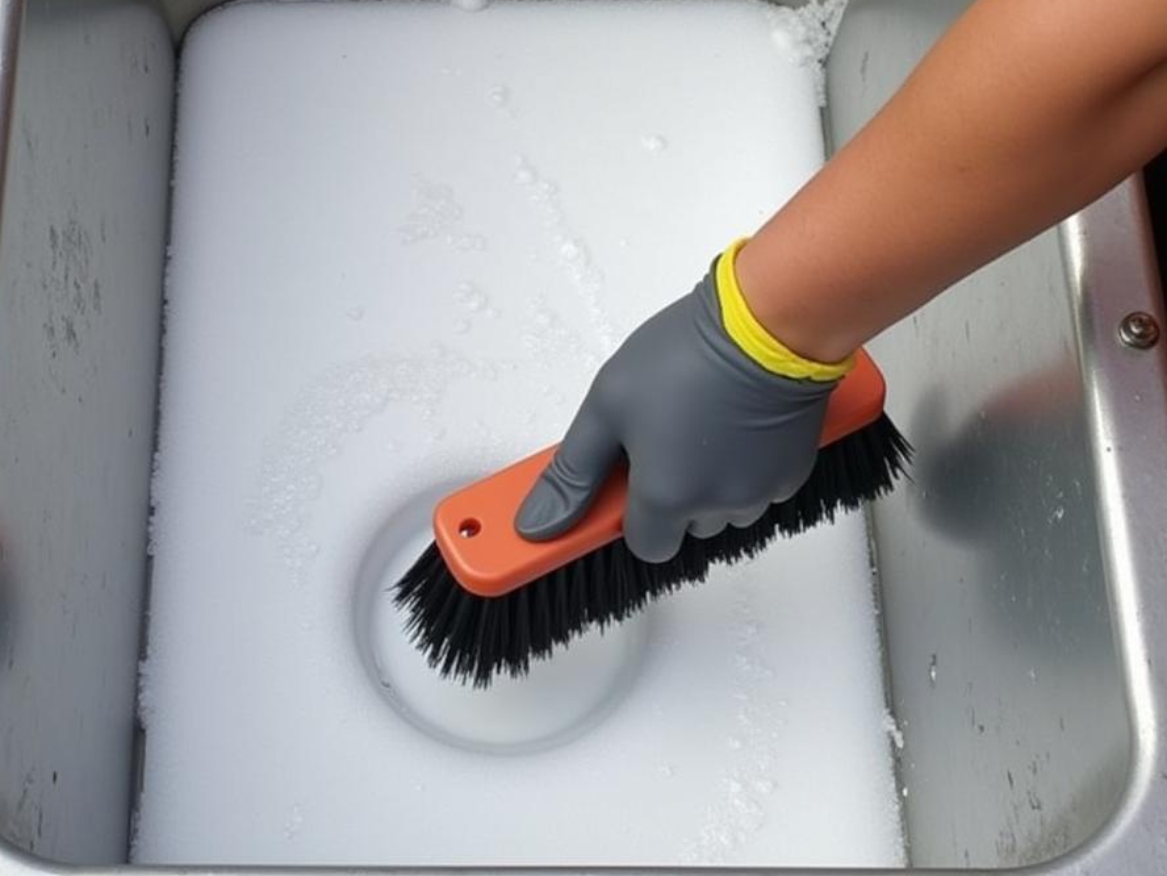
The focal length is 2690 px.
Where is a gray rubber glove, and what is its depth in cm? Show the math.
Pixel: (682, 434)
Endpoints: (515, 521), (833, 383)
Size in the image = √((833 - 515)² + (521 - 383)²) = 347 px
Actual size ≈ 16.8 cm
Depth = focal length × actual size / size in the image = 2690 × 16.8 / 347 = 130.2 cm
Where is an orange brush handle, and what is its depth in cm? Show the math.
Pixel: (527, 560)
Endpoints: (442, 553), (882, 391)
Size in the image = √((882 - 442)² + (553 - 391)²) = 469 px
Actual size ≈ 23.7 cm
Depth = focal length × actual size / size in the image = 2690 × 23.7 / 469 = 135.9 cm
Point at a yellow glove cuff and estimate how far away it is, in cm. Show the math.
Pixel: (760, 333)
Endpoints: (714, 265), (811, 379)
Size in the image = √((811 - 714)² + (379 - 265)²) = 150 px
Actual size ≈ 7.0 cm
Depth = focal length × actual size / size in the image = 2690 × 7.0 / 150 = 125.5 cm
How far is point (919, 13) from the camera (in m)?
1.473
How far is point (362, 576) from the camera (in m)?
1.493
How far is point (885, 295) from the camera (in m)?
1.167
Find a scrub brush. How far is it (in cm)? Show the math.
Pixel: (592, 562)
Endpoints: (405, 624), (906, 441)
Size in the image = √((906 - 405)² + (624 - 441)²) = 533 px
Actual size ≈ 27.6 cm
Depth = focal length × actual size / size in the image = 2690 × 27.6 / 533 = 139.3 cm
